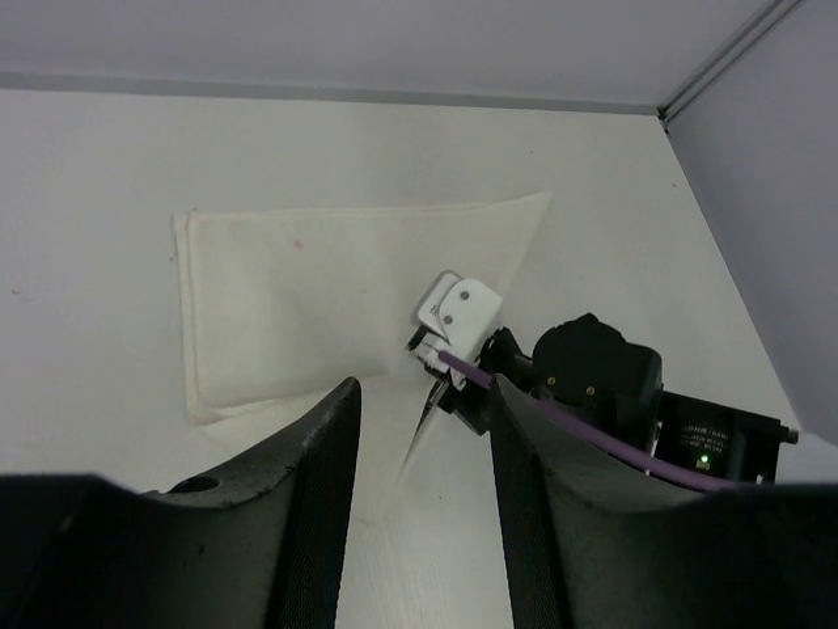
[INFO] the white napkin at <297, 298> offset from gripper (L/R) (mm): left: 133
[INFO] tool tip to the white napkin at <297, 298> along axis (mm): 280
